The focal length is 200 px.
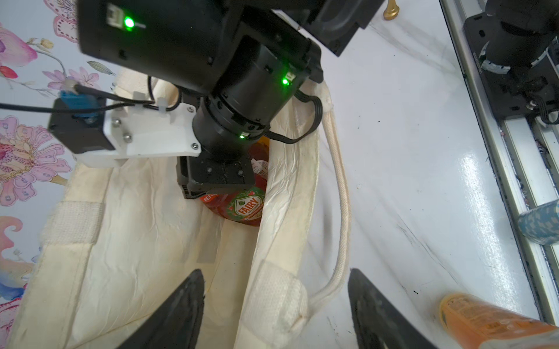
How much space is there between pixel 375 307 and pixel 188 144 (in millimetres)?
165

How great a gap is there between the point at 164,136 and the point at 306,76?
123 millimetres

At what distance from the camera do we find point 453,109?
325 millimetres

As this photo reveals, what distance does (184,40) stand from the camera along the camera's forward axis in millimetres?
94

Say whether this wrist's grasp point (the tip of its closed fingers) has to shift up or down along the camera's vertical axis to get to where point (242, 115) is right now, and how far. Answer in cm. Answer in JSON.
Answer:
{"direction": "up", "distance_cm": 8.9}

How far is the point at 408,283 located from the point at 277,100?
0.993 ft

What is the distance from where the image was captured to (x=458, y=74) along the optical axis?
13.39 inches

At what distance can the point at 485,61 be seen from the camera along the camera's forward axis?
1.028 feet

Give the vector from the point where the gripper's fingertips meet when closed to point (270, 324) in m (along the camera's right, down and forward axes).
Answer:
(-0.004, 0.039, 0.026)

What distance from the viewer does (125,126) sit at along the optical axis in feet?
0.501

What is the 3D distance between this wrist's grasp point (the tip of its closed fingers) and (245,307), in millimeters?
59

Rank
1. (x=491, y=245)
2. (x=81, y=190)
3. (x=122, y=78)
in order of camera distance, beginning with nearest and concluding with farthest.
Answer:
(x=81, y=190) < (x=122, y=78) < (x=491, y=245)

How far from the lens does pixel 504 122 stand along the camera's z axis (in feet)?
0.950

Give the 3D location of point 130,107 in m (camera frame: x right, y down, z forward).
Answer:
(-0.114, -0.046, 0.153)

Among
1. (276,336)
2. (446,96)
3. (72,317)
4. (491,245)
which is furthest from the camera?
(446,96)

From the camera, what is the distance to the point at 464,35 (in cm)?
35.4

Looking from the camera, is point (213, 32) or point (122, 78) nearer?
point (213, 32)

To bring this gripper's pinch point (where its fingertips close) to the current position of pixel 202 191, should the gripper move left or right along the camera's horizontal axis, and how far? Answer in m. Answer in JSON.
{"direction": "left", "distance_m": 0.070}

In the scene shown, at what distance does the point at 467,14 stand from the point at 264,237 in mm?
529

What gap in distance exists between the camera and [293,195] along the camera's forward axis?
16.6cm

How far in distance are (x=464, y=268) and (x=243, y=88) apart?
0.343 m

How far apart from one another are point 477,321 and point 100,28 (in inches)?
12.35

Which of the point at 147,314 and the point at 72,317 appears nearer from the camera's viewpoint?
the point at 72,317

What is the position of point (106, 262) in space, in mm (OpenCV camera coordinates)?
(-155, 79, 179)

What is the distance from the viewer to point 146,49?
0.091m

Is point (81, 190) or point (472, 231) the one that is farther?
point (472, 231)

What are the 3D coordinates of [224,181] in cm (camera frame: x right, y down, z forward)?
(-5.0, 1.0, 18.6)
